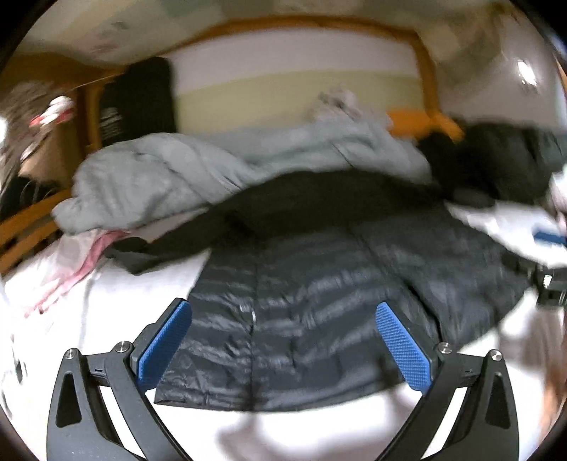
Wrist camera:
> how far away is the spot at (x=268, y=389) from the camera in this shot
[cm] Answer in a sentence.
The camera sees the spot at (x=268, y=389) at a depth of 14.9 cm.
> Tell me the distance from the viewpoint to the spot at (x=232, y=321). [cm] Answer in a sentence.
The distance from the camera to the spot at (x=232, y=321) is 23.1 cm.
> Which one is less deep in the scene, the spot at (x=264, y=367) or the spot at (x=262, y=70)? Answer in a sentence.
Measured from the camera, the closer of the spot at (x=264, y=367) and the spot at (x=262, y=70) is the spot at (x=264, y=367).
